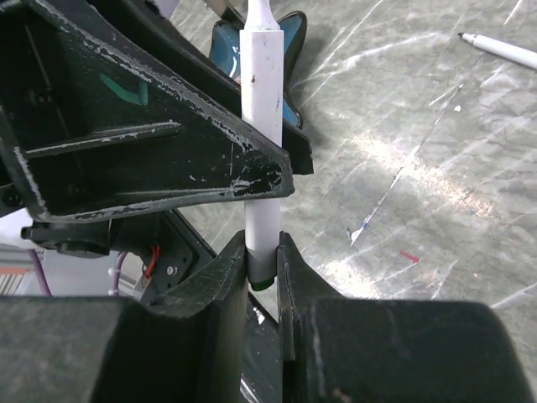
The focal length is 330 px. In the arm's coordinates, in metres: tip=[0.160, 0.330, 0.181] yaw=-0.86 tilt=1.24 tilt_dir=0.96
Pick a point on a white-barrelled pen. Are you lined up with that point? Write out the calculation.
White-barrelled pen: pixel (262, 35)
Where the gripper would land if lowered straight down: (262, 240)
Offset right in the picture ≈ 0.046 m
Offset up in the picture ≈ 0.044 m
Picture right, in the arm's axes = (cos(yaw), sin(yaw)) = (cos(-0.86), sin(-0.86)) = (0.652, -0.758)
Picture up, in the arm's axes = (-sin(yaw), cos(yaw)) = (0.758, 0.652)
Move = offset right × picture right + offset up × picture up = 0.046 × (0.652, -0.758) + 0.044 × (0.758, 0.652) = (0.063, -0.006) m
Target = tip + move = (0.160, 0.330) + (0.063, -0.006) = (0.223, 0.324) m
Distance to move = √(0.063² + (-0.006)²) = 0.063 m
Lined up (within 0.02 m)? 0.063 ≥ 0.02, so no
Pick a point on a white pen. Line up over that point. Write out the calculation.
White pen: pixel (518, 54)
Where the gripper would land if lowered straight down: (262, 240)
Offset right in the picture ≈ 0.120 m
Offset up in the picture ≈ 0.156 m
Picture right, in the arm's axes = (cos(yaw), sin(yaw)) = (cos(-0.86), sin(-0.86)) = (0.652, -0.758)
Picture up, in the arm's axes = (-sin(yaw), cos(yaw)) = (0.758, 0.652)
Move = offset right × picture right + offset up × picture up = 0.120 × (0.652, -0.758) + 0.156 × (0.758, 0.652) = (0.196, 0.011) m
Target = tip + move = (0.160, 0.330) + (0.196, 0.011) = (0.356, 0.341) m
Distance to move = √(0.196² + 0.011²) = 0.196 m
Already lined up (within 0.02 m)? 0.196 ≥ 0.02, so no
